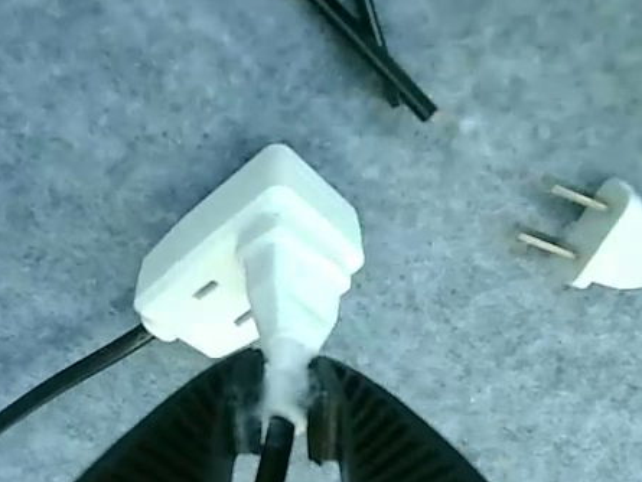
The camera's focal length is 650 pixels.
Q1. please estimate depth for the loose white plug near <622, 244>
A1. The loose white plug near <622, 244> lies at roughly 13.4 centimetres from the camera.

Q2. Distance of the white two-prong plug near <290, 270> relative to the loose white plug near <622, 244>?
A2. Measured point to point, the loose white plug near <622, 244> and the white two-prong plug near <290, 270> are 7.0 centimetres apart.

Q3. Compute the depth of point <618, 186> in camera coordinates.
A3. From the viewpoint of this photo, point <618, 186> is 13.7 centimetres away.

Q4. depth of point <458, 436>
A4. As far as I can tell, point <458, 436> is 18.1 centimetres from the camera.

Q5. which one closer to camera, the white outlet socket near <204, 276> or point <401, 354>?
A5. Of the white outlet socket near <204, 276> and point <401, 354>, the camera is closer to the white outlet socket near <204, 276>.

